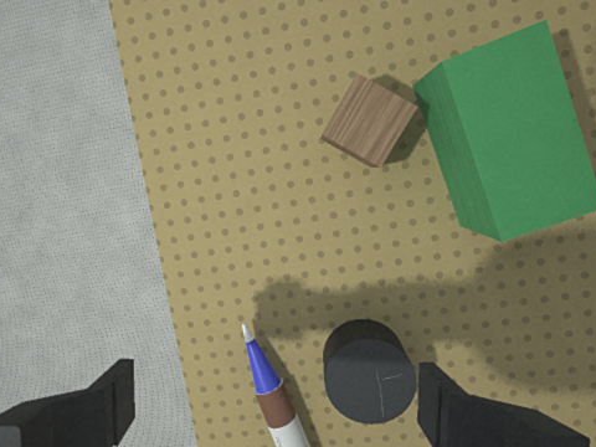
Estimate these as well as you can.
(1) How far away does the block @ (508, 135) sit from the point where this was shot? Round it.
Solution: 17 cm
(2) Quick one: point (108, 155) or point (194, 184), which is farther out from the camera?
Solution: Point (108, 155)
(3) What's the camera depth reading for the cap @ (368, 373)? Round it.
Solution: 20 cm
